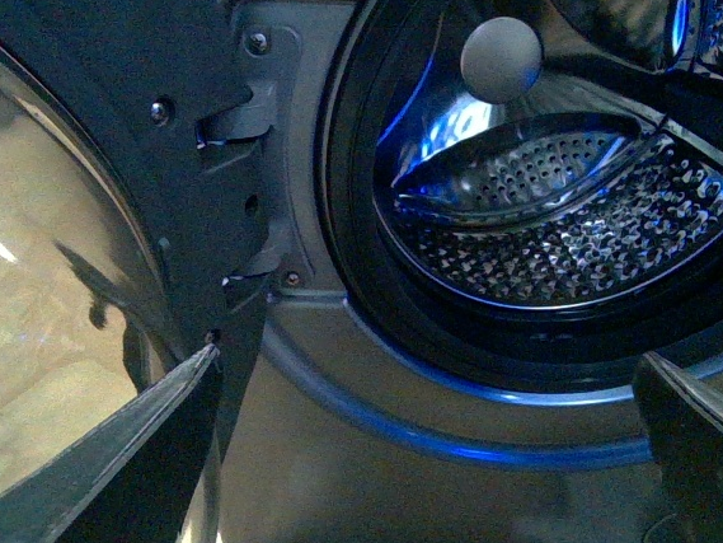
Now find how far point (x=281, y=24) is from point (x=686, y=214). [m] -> About 0.473 m, straight-line.
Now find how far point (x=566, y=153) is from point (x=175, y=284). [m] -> About 0.626 m, straight-line.
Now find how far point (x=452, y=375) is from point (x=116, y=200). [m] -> About 0.302 m, straight-line.
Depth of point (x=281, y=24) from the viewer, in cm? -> About 26.2 cm.
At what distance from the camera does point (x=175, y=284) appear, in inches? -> 9.3 in or so.
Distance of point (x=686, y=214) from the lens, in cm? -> 52.5 cm or so.
